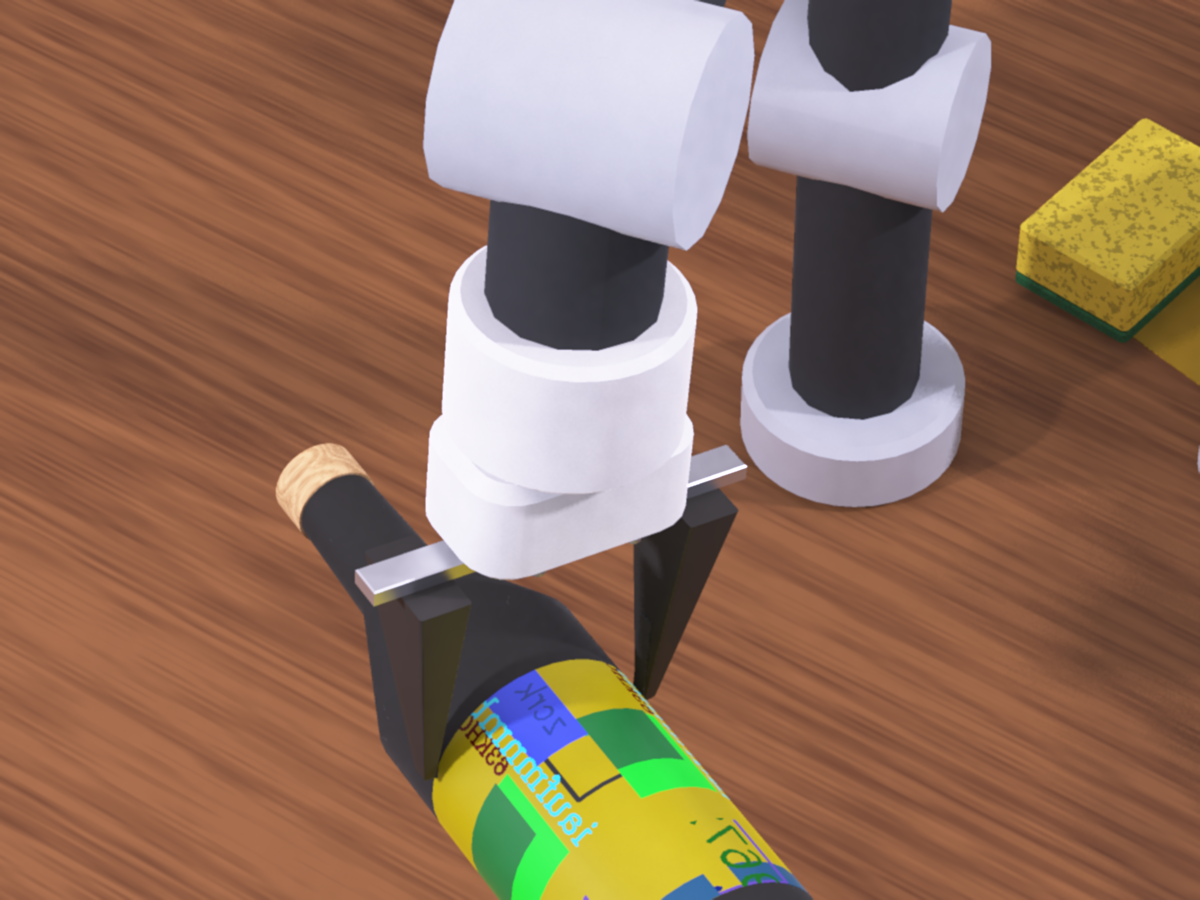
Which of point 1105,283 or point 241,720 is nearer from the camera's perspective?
point 241,720

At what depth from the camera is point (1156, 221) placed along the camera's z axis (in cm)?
176.3

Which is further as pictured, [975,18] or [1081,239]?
[975,18]

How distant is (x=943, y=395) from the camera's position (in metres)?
1.695

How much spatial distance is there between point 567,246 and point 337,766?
46.0 centimetres

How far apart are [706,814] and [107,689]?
0.409 m

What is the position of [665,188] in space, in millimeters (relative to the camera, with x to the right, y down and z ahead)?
(18, -72, 1163)

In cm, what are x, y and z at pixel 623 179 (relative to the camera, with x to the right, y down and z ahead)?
(0.6, -7.5, 116.6)

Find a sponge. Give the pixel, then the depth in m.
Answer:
[1119,233], 1.758 m

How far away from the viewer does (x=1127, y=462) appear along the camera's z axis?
171.7 cm

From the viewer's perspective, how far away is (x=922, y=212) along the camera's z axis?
1.617 metres

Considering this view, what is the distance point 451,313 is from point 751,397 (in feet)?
1.552

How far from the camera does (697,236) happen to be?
1202mm

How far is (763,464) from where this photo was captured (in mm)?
1705

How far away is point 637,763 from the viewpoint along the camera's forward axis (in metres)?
1.308

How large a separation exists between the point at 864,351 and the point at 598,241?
0.472 meters

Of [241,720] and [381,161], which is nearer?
[241,720]

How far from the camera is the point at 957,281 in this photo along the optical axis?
178.8 centimetres
